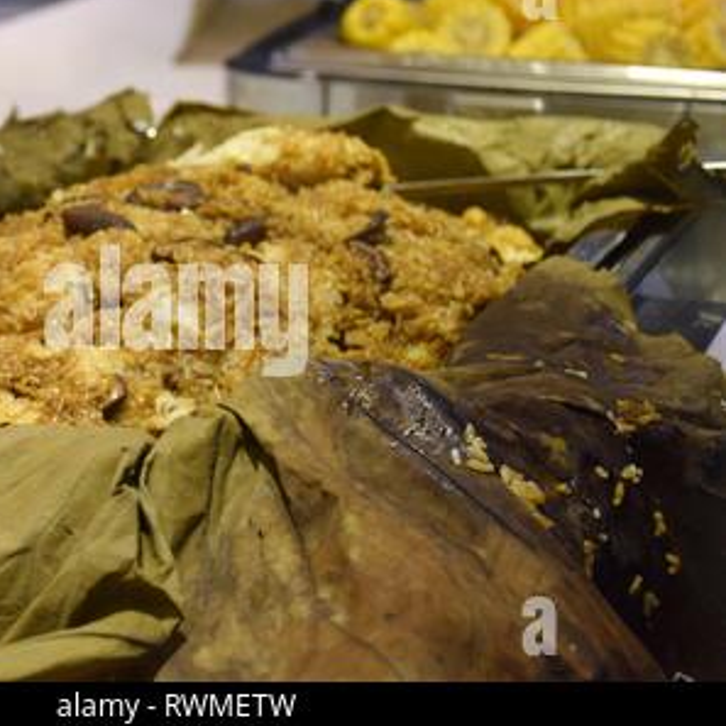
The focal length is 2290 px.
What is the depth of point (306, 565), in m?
0.70
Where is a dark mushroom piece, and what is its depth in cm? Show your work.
Position in the image: (169, 196)
Edges: (128, 196), (204, 196)
Size in pixels = 204 − 128 = 76 px
Physical size ≈ 3.2 cm
Distance from the camera = focal length × physical size / size in pixels = 2290 × 3.2 / 76 = 96.4 cm
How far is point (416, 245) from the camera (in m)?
0.96
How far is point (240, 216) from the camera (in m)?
0.95
